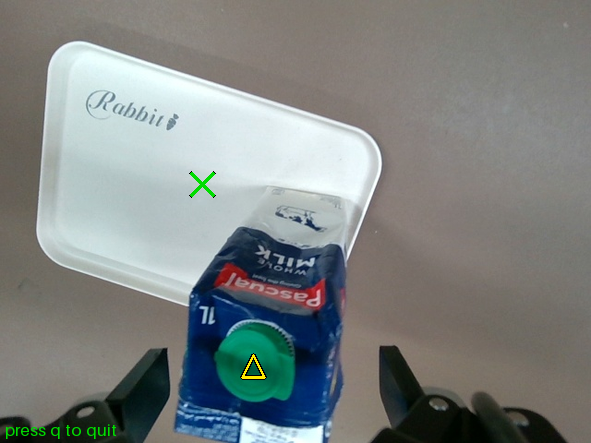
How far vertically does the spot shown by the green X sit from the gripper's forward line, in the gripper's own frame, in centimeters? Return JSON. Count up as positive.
{"up_cm": 7.6}
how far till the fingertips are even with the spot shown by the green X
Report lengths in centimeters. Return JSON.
{"value_cm": 18.5}
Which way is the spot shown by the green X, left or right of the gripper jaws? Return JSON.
{"value": "left"}
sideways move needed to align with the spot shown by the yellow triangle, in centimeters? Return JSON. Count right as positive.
{"right_cm": -0.7}
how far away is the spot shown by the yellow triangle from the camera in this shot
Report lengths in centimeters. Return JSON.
{"value_cm": 13.8}
